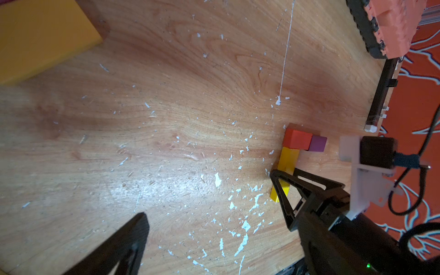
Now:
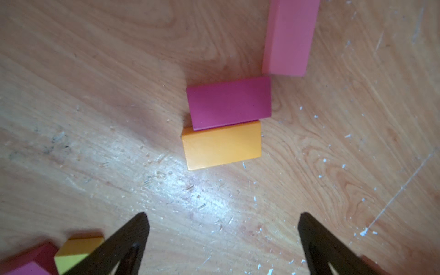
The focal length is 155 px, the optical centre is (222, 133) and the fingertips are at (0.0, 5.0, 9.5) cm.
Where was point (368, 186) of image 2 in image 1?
[257, 52]
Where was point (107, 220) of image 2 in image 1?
out of view
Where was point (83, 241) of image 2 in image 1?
out of view
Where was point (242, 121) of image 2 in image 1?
out of view
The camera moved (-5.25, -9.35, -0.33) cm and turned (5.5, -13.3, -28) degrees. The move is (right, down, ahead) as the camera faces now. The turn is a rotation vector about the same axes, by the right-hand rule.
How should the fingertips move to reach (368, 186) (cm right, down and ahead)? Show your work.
In image 1: (257, 52)
Lens distortion: small, but non-square pixels can throw off triangulation
Depth by eye: about 18.3 cm
Right of the camera: about 17.3 cm
Down from the camera: about 5.9 cm
From the fingertips = (right, down, depth) - fingertips = (17.3, 5.9, 18.3) - (0.0, 5.0, 9.5) = (17.3, 0.9, 8.8) cm
Between the fingers? no
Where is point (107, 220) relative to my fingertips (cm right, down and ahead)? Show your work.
In image 1: out of view, so can't triangulate
Depth by eye: about 13.4 cm
Right of the camera: about -10.0 cm
Down from the camera: about 7.1 cm
From the fingertips = (right, down, depth) - fingertips = (-10.0, 7.1, 13.4) - (0.0, 5.0, 9.5) = (-10.0, 2.1, 3.9) cm
Between the fingers? no
